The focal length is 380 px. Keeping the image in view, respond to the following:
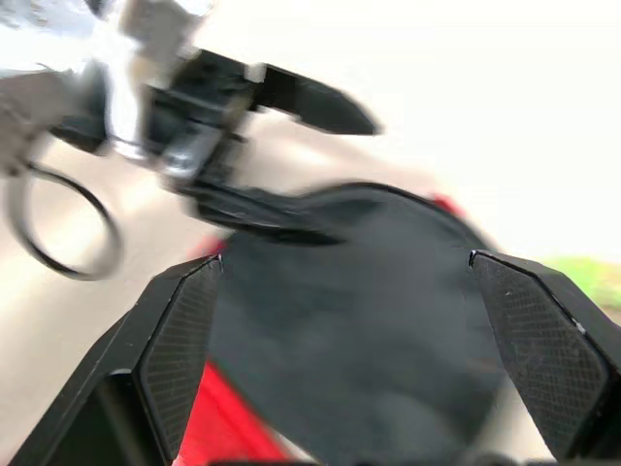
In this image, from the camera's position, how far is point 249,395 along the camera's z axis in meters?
0.19

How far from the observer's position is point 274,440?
0.572ft

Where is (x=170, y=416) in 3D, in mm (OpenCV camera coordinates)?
(-24, 33, 68)

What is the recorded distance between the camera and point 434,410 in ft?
0.57

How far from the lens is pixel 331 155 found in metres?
0.29

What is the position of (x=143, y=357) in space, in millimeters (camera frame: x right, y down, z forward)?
(-26, 20, 61)

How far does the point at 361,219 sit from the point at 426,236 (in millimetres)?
41

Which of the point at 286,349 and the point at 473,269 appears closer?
the point at 473,269

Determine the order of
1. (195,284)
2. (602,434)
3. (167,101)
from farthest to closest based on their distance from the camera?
(167,101) > (195,284) > (602,434)

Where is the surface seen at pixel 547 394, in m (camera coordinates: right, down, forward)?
(0.046, 0.031, 0.072)

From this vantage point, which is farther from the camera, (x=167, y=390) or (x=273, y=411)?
(x=273, y=411)

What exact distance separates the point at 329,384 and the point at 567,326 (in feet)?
0.45

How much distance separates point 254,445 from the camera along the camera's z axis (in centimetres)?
17.4

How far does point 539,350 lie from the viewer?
0.244 feet

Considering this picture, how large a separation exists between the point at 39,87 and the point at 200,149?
79 millimetres

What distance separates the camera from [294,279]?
217 millimetres

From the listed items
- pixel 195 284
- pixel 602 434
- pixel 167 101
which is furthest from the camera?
pixel 167 101

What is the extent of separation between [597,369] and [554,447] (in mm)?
20

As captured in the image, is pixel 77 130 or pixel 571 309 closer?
pixel 571 309

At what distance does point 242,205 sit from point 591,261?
19.4 cm

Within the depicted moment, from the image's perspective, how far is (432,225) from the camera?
0.772 feet

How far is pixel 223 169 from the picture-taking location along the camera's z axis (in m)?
0.20
